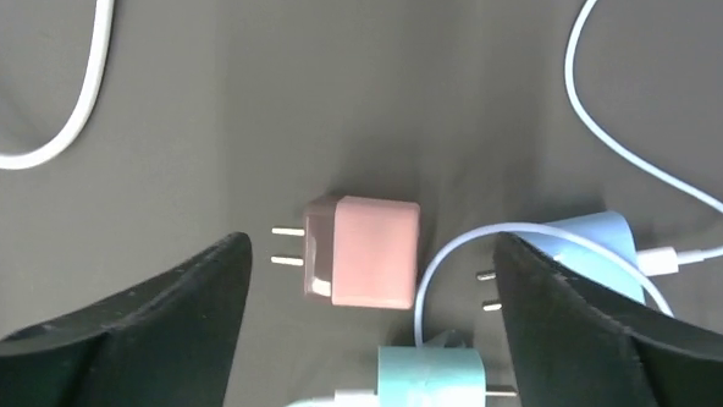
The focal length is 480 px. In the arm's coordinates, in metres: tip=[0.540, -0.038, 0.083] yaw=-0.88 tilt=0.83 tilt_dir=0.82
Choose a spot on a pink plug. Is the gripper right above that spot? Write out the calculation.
Pink plug: pixel (366, 251)
Spot straight below the gripper: (386, 225)
Offset right in the image ≈ -0.008 m
Offset up in the image ≈ -0.009 m
Image right, in the arm's axes = (cos(yaw), sin(yaw)) = (cos(-0.88), sin(-0.88)) = (0.637, -0.771)
Image up, in the arm's axes = (-sin(yaw), cos(yaw)) = (0.771, 0.637)
Move = offset right × image right + offset up × image up = -0.008 × (0.637, -0.771) + (-0.009) × (0.771, 0.637) = (-0.012, 0.000) m
Goal = tip + move = (0.540, -0.038) + (-0.012, 0.000) = (0.528, -0.038) m
Length of the move = √((-0.012)² + 0.000²) = 0.012 m
Lined up (within 0.02 m)? 0.012 < 0.02, so yes
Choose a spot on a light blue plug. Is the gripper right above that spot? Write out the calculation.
Light blue plug: pixel (611, 234)
Spot straight below the gripper: (386, 225)
Offset right in the image ≈ 0.082 m
Offset up in the image ≈ -0.001 m
Image right, in the arm's axes = (cos(yaw), sin(yaw)) = (cos(-0.88), sin(-0.88)) = (0.637, -0.771)
Image up, in the arm's axes = (-sin(yaw), cos(yaw)) = (0.771, 0.637)
Move = offset right × image right + offset up × image up = 0.082 × (0.637, -0.771) + (-0.001) × (0.771, 0.637) = (0.051, -0.064) m
Goal = tip + move = (0.540, -0.038) + (0.051, -0.064) = (0.591, -0.102) m
Length of the move = √(0.051² + (-0.064)²) = 0.082 m
Lined up (within 0.02 m)? 0.082 ≥ 0.02, so no
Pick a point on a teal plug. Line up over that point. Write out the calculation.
Teal plug: pixel (430, 403)
Spot straight below the gripper: (386, 225)
Offset right in the image ≈ 0.018 m
Offset up in the image ≈ -0.068 m
Image right, in the arm's axes = (cos(yaw), sin(yaw)) = (cos(-0.88), sin(-0.88)) = (0.637, -0.771)
Image up, in the arm's axes = (-sin(yaw), cos(yaw)) = (0.771, 0.637)
Move = offset right × image right + offset up × image up = 0.018 × (0.637, -0.771) + (-0.068) × (0.771, 0.637) = (-0.041, -0.057) m
Goal = tip + move = (0.540, -0.038) + (-0.041, -0.057) = (0.499, -0.095) m
Length of the move = √((-0.041)² + (-0.057)²) = 0.070 m
Lined up before moving (within 0.02 m)? 0.070 ≥ 0.02, so no
